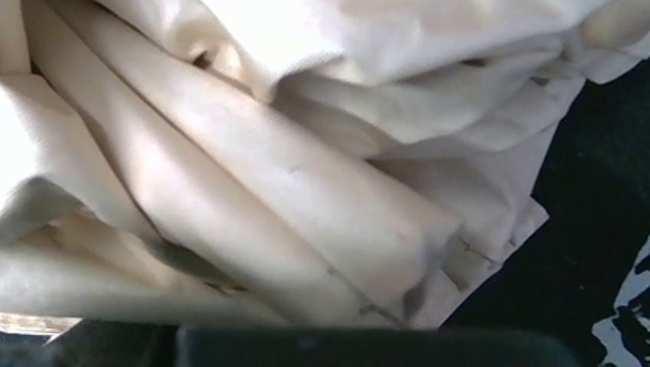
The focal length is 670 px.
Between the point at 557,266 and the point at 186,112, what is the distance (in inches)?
2.50

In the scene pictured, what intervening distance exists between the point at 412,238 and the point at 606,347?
0.049 meters

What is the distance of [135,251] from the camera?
0.075 meters

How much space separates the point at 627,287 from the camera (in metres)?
0.101

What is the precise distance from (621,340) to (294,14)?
0.070 metres

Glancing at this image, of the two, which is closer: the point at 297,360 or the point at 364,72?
the point at 297,360

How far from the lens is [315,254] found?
7.3 cm

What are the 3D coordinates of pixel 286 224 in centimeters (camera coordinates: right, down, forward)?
(-0.4, 0.4, 7.3)

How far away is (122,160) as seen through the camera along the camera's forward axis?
0.235ft

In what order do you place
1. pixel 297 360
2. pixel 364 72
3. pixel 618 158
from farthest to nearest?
pixel 618 158, pixel 364 72, pixel 297 360

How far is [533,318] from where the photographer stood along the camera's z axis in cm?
11.1

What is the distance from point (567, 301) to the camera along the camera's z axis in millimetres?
107

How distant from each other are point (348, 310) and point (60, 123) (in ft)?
0.120

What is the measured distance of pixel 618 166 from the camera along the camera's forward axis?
9.8cm

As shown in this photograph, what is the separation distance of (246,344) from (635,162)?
0.078 metres

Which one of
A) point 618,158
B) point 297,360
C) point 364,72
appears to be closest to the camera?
point 297,360

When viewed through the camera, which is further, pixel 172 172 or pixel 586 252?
pixel 586 252

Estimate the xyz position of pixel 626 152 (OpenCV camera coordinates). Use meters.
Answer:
(0.041, -0.004, 0.097)

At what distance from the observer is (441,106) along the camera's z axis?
0.076m

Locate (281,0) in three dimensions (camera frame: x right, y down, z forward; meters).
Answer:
(-0.005, -0.019, 0.069)

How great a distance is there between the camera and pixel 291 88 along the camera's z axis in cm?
7.5

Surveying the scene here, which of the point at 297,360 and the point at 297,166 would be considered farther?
the point at 297,166
